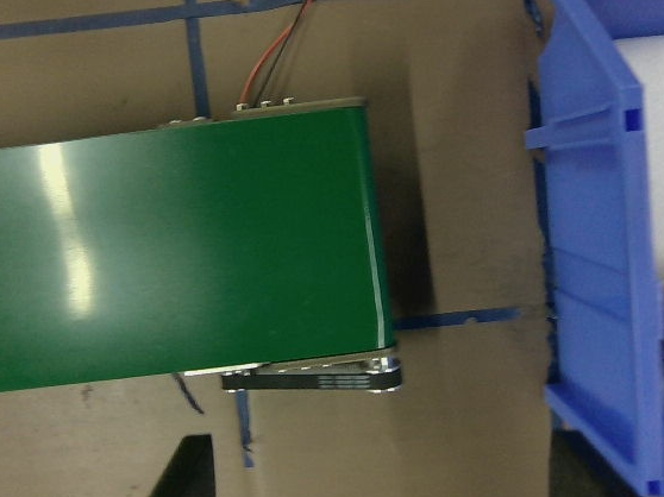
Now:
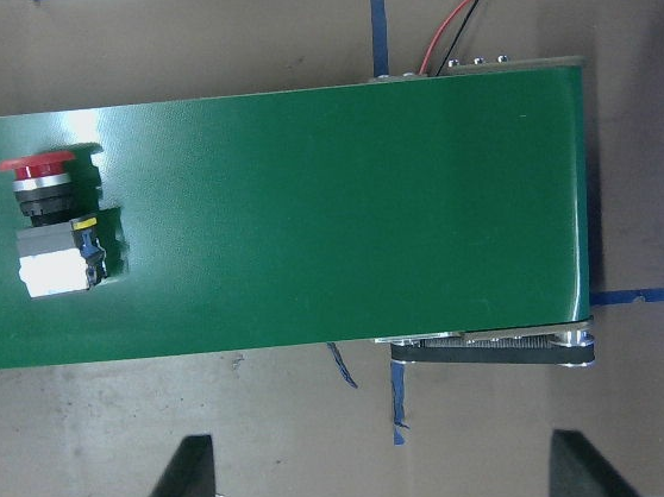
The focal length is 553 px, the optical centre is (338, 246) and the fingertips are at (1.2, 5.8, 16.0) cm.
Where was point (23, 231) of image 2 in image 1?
out of view
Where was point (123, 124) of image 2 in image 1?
out of view
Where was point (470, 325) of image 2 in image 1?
[269, 356]
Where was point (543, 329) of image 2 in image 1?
[348, 358]
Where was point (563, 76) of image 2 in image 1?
[347, 117]
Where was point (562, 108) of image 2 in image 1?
[345, 147]
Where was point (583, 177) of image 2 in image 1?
[378, 213]
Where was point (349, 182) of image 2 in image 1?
[142, 225]
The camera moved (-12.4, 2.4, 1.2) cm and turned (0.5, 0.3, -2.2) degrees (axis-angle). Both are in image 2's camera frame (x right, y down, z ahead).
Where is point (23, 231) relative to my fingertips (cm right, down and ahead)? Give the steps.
Match in image 1: out of view, so can't triangulate
Depth ≈ 31.2 cm
Right of the camera = (x − centre x) × depth / focal length = (23 − 338) × 31.2 / 553 = -17.8 cm
Down from the camera = (y − centre y) × depth / focal length = (231 − 246) × 31.2 / 553 = -0.8 cm
Offset = (right, down, depth) − fingertips = (-17.8, -0.8, 31.2) − (1.2, 5.8, 16.0) = (-19.0, -6.6, 15.2) cm
Between the fingers? no
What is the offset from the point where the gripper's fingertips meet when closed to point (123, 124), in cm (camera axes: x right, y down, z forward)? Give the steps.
Match in image 1: out of view, so can't triangulate
Depth ≈ 31.9 cm
Right of the camera = (x − centre x) × depth / focal length = (123 − 338) × 31.9 / 553 = -12.4 cm
Down from the camera = (y − centre y) × depth / focal length = (124 − 246) × 31.9 / 553 = -7.0 cm
Offset = (right, down, depth) − fingertips = (-12.4, -7.0, 31.9) − (1.2, 5.8, 16.0) = (-13.6, -12.8, 15.9) cm
Between the fingers? no
